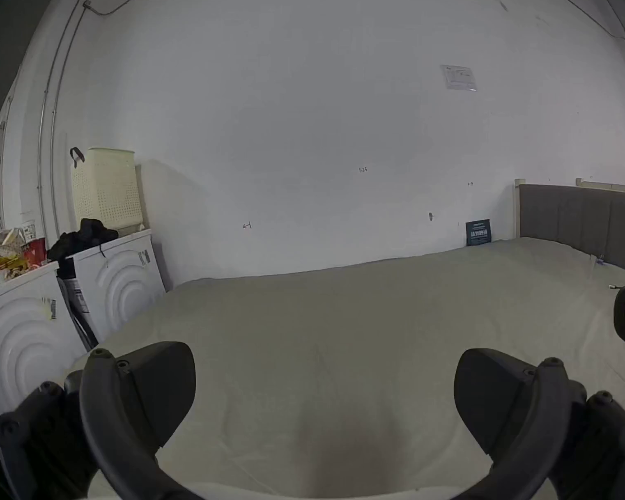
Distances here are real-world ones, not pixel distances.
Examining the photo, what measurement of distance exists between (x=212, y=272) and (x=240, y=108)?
3.087 feet

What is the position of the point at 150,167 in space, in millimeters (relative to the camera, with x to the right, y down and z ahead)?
(-1031, -503, 1185)

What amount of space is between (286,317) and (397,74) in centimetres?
127.9

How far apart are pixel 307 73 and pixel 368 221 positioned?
854 mm

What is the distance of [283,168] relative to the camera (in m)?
1.128

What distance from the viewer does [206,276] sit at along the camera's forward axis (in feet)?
4.325

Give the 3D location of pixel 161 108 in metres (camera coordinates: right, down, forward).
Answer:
(-0.965, -0.864, 1.091)

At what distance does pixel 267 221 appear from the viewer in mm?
1204

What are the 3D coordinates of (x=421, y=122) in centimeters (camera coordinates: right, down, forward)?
(56.5, -66.1, 100.4)

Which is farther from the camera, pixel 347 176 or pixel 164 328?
pixel 347 176

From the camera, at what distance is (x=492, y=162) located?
1003mm

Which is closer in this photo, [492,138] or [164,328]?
[164,328]

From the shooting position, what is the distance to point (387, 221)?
1.148 meters

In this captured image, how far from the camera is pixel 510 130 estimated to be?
3.058 ft

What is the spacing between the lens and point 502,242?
992 mm

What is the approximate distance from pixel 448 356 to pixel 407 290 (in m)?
0.360

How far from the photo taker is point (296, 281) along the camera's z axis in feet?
3.396

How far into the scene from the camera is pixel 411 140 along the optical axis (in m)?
1.035

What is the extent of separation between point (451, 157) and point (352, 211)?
2.045 ft

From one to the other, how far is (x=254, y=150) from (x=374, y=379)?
3.721 ft

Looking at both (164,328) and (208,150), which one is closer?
(164,328)
